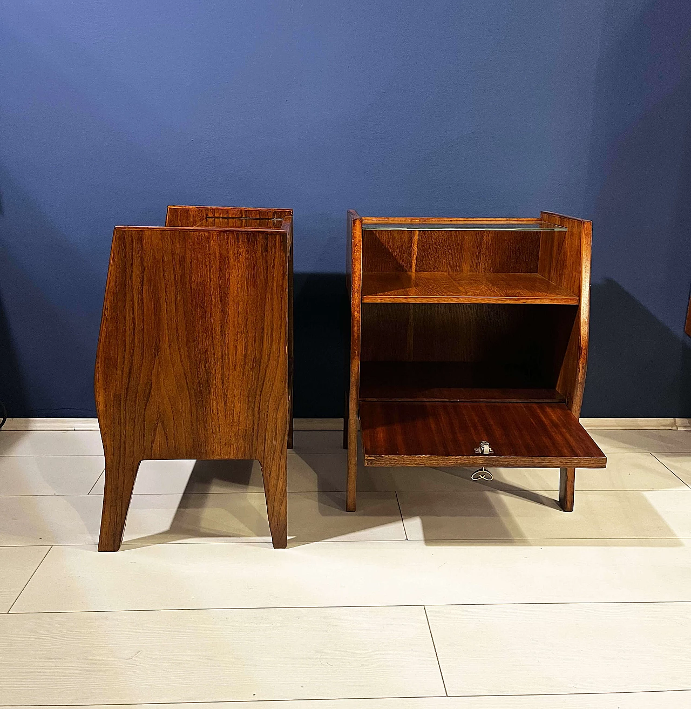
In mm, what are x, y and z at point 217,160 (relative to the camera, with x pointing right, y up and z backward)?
(-394, 597, -2037)

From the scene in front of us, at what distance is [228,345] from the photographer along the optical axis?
54.8 inches

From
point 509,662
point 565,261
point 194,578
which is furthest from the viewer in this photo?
point 565,261

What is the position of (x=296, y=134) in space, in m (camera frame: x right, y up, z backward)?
(-0.15, 0.67, -2.03)

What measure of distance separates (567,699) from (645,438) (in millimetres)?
1304

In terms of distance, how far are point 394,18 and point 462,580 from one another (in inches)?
61.7

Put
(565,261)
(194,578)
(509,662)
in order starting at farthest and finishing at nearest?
1. (565,261)
2. (194,578)
3. (509,662)

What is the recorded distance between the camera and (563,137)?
2045 mm

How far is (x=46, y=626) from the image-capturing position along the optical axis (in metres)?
1.25

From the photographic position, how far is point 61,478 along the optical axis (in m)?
1.86

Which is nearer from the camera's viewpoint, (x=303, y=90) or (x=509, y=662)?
(x=509, y=662)

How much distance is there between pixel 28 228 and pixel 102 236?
0.23 m

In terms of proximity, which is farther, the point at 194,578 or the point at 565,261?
the point at 565,261

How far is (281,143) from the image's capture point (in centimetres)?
203

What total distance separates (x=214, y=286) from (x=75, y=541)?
703mm

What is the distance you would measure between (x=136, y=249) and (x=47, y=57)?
1018mm

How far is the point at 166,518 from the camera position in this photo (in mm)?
1660

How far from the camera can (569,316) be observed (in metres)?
1.68

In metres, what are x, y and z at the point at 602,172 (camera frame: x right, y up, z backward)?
(0.80, 0.57, -2.07)

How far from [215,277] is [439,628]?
32.1 inches

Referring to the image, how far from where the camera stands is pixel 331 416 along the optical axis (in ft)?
7.44

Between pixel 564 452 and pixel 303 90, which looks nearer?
pixel 564 452

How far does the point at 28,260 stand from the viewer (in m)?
2.10
